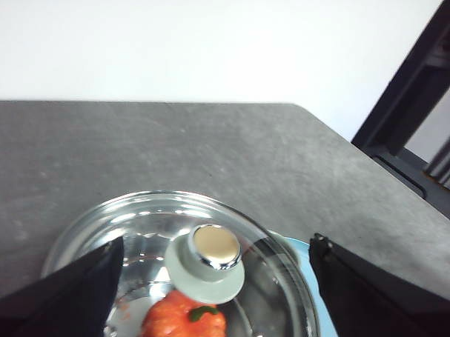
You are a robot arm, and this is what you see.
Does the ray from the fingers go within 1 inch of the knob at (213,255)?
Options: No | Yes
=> No
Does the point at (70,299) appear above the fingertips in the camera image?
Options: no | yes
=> no
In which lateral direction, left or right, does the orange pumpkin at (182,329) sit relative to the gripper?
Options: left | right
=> left
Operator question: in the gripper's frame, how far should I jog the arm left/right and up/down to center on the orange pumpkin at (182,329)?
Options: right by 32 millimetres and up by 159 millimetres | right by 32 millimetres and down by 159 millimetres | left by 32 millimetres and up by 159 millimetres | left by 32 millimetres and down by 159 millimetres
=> left by 32 millimetres and down by 159 millimetres
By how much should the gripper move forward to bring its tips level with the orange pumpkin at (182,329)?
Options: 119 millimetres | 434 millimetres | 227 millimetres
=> 119 millimetres
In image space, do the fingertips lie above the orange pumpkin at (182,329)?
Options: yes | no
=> yes
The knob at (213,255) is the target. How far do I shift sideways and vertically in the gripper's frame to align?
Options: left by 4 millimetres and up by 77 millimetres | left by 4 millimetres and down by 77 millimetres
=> left by 4 millimetres and down by 77 millimetres
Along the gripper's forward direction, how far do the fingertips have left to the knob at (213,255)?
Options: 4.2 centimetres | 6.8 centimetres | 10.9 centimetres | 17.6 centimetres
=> 10.9 centimetres
